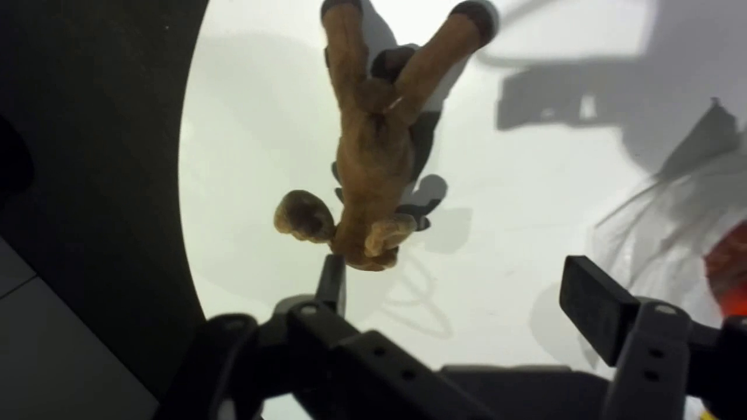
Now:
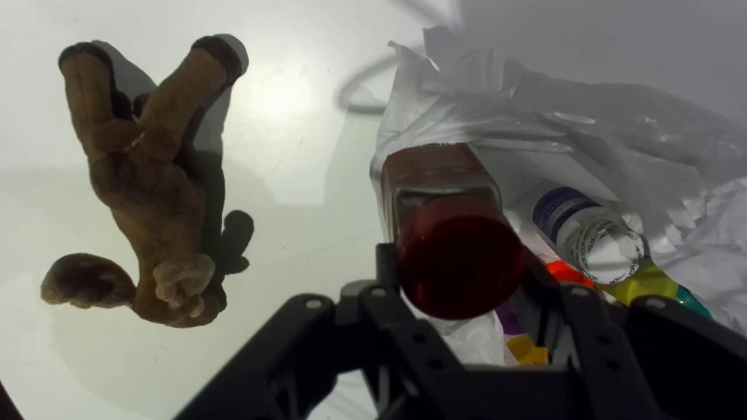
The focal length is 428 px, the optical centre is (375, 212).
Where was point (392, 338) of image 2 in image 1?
on the gripper
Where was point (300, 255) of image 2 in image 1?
[484, 230]
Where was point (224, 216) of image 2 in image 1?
[421, 177]
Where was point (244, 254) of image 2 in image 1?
[428, 216]
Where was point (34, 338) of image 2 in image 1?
[225, 241]
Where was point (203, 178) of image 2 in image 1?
[414, 138]
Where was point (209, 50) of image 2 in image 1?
[472, 18]
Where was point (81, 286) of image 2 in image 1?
[303, 221]
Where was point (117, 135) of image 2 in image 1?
[378, 96]
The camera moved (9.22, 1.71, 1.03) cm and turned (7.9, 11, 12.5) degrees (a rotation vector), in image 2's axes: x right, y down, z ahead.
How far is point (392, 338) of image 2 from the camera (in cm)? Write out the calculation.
Match in image 1: it moves with the camera, so can't triangulate
Depth by eye ≈ 9.7 cm
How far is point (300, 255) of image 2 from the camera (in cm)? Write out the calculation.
Match in image 1: (484, 230)
Lens distortion: small
With the camera's turn undone = (484, 230) rotated by (-7.9, -11, -12.5) degrees = (409, 273)
Shift in x = 409 − 300 = 109 px
Pixels from centre = 409 − 375 = 34 px
Depth = (focal length × move right − pixels from centre × move ahead) ÷ shift = (428 × 9.22 − 34 × 1.03) ÷ 109 = (3946.16 − 35.02) ÷ 109 = 3911.14 ÷ 109 = 35.9 cm
